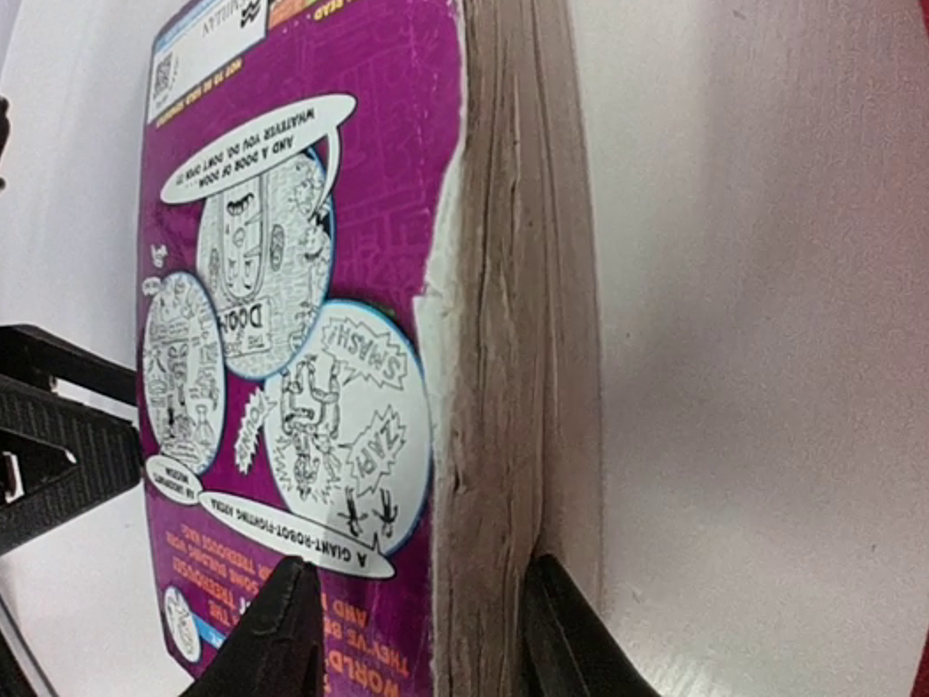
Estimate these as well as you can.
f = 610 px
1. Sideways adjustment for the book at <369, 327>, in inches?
left by 0.5 inches
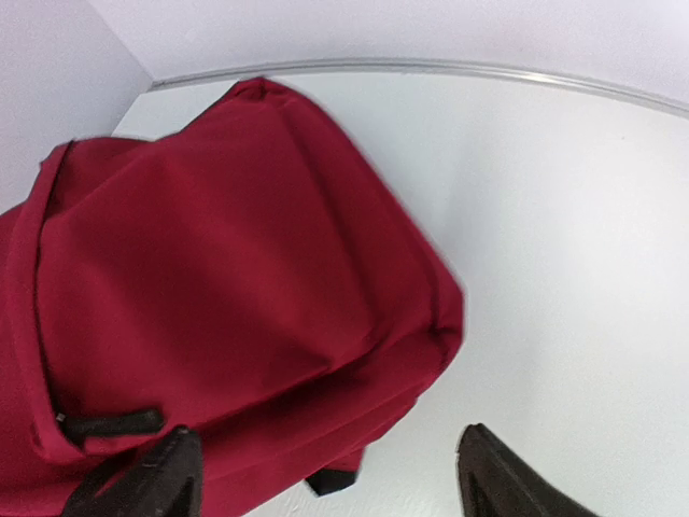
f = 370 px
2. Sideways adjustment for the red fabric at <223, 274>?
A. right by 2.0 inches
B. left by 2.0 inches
B.
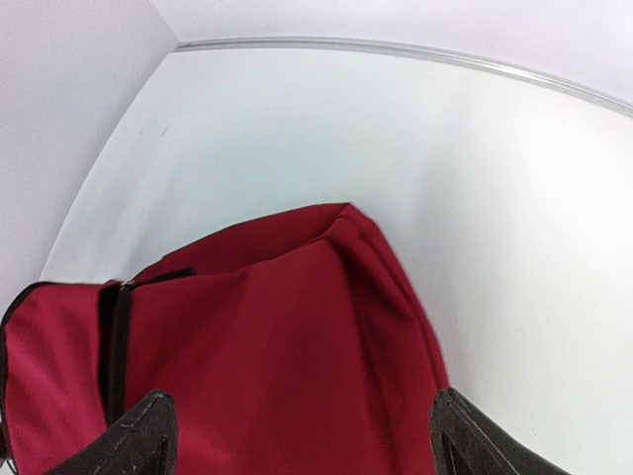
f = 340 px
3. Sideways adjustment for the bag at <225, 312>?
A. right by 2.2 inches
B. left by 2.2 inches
B.
